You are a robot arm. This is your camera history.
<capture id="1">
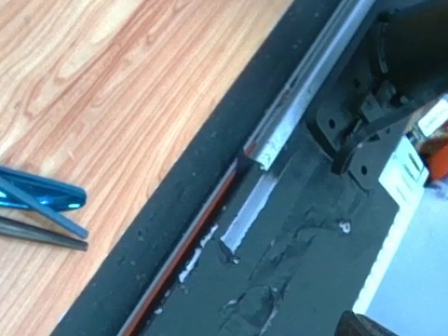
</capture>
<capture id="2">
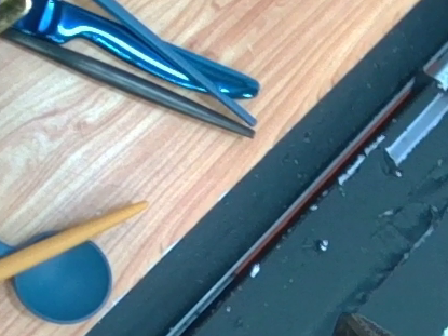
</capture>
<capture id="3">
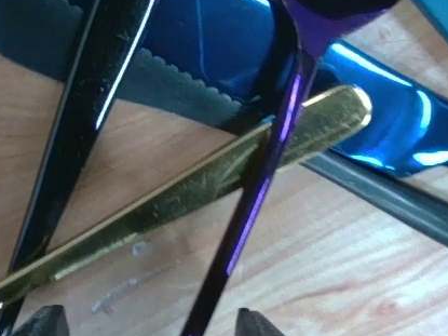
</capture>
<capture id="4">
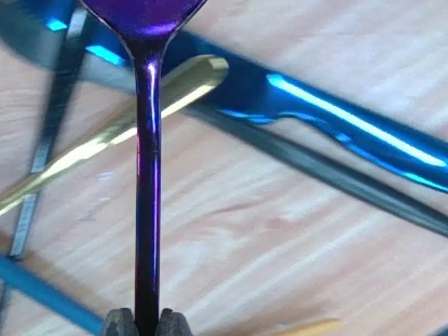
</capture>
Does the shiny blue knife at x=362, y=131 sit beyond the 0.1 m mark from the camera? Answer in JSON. {"result": true}
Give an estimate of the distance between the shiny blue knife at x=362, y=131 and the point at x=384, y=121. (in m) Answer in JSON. {"result_m": 0.008}
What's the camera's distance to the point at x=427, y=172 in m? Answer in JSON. {"result_m": 0.260}
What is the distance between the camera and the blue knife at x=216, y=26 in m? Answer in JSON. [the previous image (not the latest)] {"result_m": 0.136}
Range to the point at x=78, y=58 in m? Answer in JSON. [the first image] {"result_m": 0.343}
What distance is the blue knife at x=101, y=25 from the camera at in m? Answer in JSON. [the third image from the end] {"result_m": 0.325}
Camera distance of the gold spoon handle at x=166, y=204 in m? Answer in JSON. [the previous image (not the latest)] {"result_m": 0.141}
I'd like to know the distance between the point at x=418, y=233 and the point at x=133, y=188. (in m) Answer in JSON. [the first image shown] {"result_m": 0.243}
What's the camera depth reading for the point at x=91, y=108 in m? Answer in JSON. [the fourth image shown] {"result_m": 0.247}
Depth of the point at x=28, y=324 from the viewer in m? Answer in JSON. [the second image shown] {"result_m": 0.309}
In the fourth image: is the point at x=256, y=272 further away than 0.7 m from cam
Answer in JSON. {"result": false}
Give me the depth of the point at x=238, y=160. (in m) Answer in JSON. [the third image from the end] {"result_m": 0.364}
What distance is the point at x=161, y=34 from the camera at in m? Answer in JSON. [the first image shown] {"result_m": 0.381}
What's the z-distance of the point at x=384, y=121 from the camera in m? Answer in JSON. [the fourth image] {"result_m": 0.255}
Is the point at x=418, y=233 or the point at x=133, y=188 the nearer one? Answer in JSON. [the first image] {"result": "point at x=133, y=188"}
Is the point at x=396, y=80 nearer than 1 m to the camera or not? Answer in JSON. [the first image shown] {"result": true}
